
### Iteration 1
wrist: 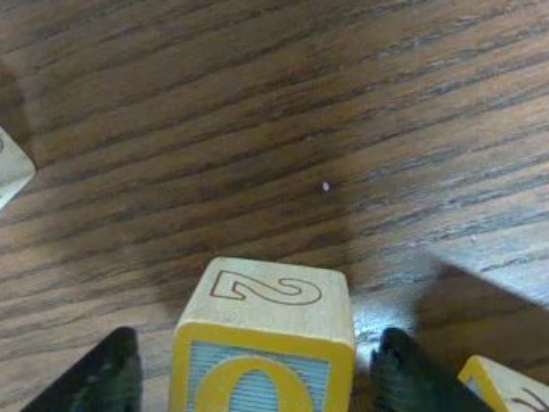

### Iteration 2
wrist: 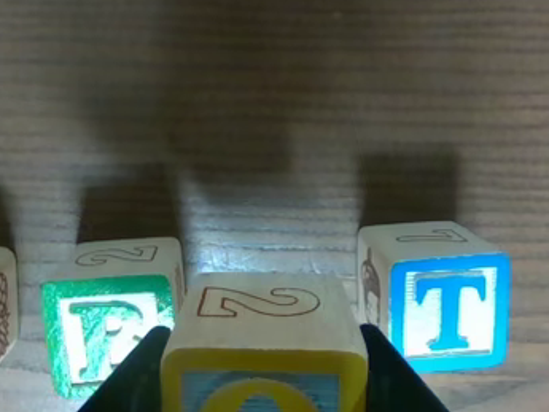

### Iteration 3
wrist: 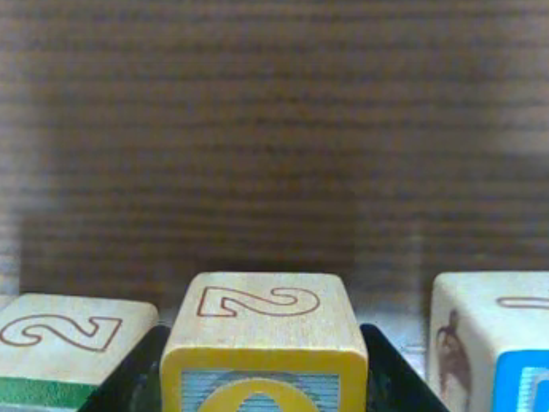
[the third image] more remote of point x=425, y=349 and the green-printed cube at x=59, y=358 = point x=425, y=349

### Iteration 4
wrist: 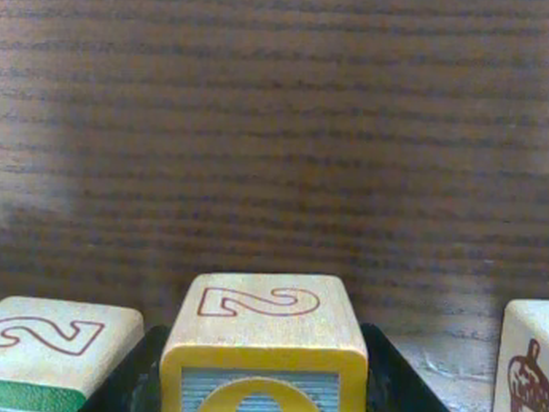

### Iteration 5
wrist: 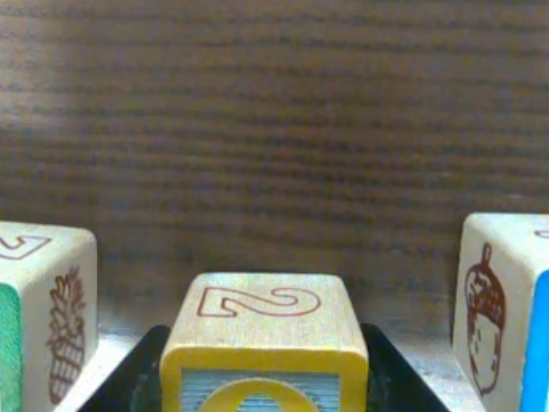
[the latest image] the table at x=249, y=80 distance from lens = 0.095 m
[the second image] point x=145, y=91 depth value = 0.137 m

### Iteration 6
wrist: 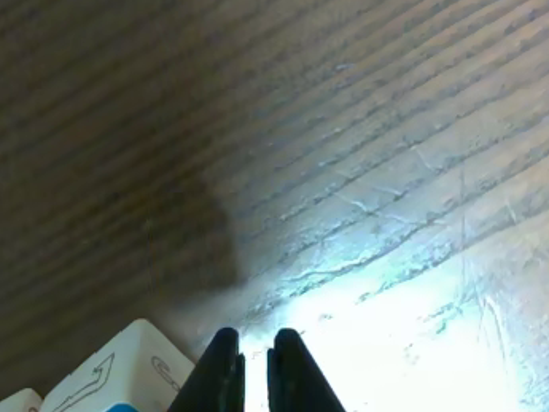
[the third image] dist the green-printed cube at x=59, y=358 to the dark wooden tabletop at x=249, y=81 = 0.059 m
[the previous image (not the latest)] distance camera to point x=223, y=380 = 0.075 m
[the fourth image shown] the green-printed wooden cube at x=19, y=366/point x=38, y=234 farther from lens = point x=38, y=234
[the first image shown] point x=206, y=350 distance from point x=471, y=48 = 0.073 m
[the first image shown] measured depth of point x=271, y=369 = 0.084 m
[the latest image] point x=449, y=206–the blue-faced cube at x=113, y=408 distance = 0.080 m
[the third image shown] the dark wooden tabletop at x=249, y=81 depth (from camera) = 0.097 m
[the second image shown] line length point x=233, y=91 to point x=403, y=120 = 0.049 m
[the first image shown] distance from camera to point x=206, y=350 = 0.084 m
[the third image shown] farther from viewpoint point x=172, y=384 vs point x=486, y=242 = point x=486, y=242
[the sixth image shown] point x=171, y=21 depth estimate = 0.098 m
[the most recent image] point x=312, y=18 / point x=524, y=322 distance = 0.087 m
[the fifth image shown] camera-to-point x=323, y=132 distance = 0.096 m
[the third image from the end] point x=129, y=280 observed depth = 0.104 m
